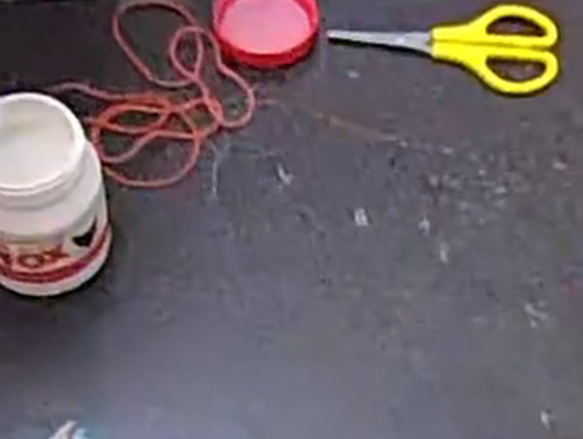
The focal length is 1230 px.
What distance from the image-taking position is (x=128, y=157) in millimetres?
589

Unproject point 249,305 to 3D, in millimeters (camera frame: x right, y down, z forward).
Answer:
(-19, 39, 564)

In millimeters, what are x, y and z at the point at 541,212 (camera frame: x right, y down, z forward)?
(117, -3, 582)

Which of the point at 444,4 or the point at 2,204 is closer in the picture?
the point at 2,204

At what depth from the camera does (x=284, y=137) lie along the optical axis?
599mm

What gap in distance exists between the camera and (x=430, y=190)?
588 mm

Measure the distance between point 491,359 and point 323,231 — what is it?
96 mm

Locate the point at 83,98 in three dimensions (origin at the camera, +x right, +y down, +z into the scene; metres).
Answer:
(-0.103, -0.060, 0.604)

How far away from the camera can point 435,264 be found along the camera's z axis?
0.57 metres

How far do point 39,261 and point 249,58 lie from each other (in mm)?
162

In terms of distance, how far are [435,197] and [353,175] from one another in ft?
0.13

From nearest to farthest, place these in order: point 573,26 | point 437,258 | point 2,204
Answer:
1. point 2,204
2. point 437,258
3. point 573,26

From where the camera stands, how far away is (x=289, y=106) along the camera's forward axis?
60.8 cm

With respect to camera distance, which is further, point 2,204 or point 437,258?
point 437,258

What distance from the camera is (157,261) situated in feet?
1.87

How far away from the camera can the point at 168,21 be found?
0.64 metres

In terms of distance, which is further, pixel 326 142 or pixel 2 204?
pixel 326 142

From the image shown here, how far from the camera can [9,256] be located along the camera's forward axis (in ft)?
1.71

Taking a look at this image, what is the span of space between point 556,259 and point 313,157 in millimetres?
124

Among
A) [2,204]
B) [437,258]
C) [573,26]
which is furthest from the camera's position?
[573,26]

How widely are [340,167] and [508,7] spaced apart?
129mm

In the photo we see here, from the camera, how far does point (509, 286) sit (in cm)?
56.4

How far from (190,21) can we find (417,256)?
0.17 metres
